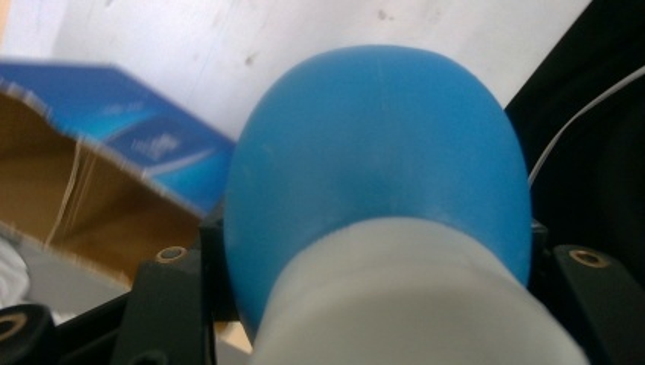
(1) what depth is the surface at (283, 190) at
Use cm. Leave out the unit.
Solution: 8.0
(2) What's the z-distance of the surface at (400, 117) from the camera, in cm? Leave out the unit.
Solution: 7.8
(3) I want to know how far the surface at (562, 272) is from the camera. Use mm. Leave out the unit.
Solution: 78
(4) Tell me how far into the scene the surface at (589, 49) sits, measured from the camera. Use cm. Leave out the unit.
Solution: 39.3
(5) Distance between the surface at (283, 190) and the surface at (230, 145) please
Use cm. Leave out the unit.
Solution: 30.6
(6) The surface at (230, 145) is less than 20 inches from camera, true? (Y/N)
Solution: Y
